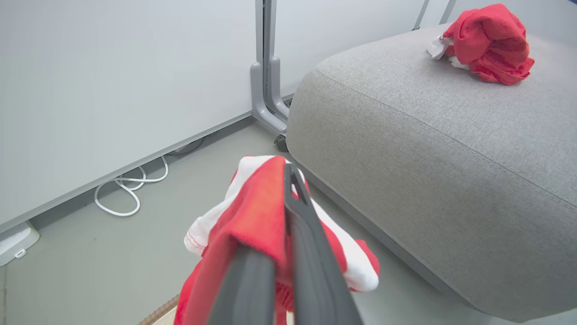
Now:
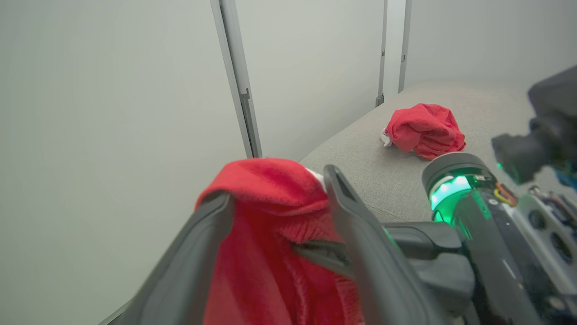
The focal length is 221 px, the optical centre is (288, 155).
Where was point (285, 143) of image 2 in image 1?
[302, 48]
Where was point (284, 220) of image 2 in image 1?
moved
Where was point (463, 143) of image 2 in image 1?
[527, 72]
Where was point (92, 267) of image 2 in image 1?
[66, 131]
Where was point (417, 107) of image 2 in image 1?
[497, 6]
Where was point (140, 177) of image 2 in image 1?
[127, 33]
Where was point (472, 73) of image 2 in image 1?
[528, 22]
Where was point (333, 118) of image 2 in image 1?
[360, 36]
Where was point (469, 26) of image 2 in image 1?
out of view
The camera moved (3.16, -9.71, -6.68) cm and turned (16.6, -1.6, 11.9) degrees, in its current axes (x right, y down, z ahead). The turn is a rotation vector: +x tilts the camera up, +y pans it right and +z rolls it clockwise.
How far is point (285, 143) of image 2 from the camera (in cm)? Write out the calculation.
In image 1: (302, 48)
Lens distortion: small
Without the rotation = (302, 48) rotated by (-16.6, 1.6, -11.9) degrees = (293, 117)
Parallax in y = 117 - 143 = -26 px
Pixels from centre = 117 - 155 = -38 px
Depth = (focal length * move down - pixels from centre * move ahead) / parallax = (221 * (-9.71) - (-38) * (-6.68)) / (-26) = (-2145.91 - 253.84) / (-26) = -2399.75 / (-26) = 92.3 cm
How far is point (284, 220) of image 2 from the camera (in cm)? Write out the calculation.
In image 1: it moved, so can't triangulate
Depth ≈ 10.9 cm
